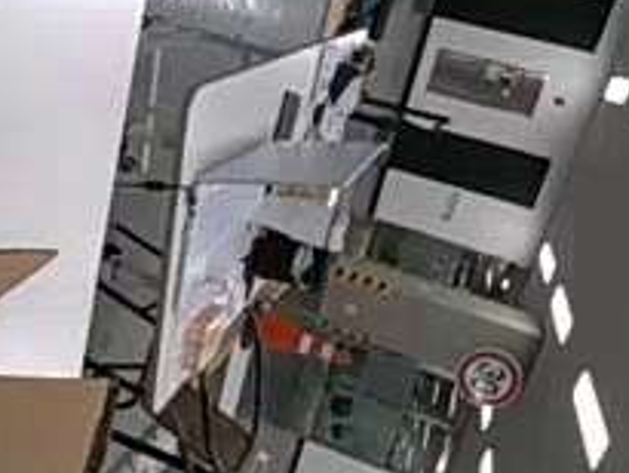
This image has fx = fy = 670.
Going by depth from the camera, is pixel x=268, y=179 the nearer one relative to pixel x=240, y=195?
yes
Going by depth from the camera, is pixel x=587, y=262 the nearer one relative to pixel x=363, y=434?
yes
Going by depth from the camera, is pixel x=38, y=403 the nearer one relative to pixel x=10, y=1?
yes
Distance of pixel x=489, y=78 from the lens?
I'd say 32.2 feet.
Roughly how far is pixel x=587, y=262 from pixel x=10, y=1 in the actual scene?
Straight line: 24.8 feet.
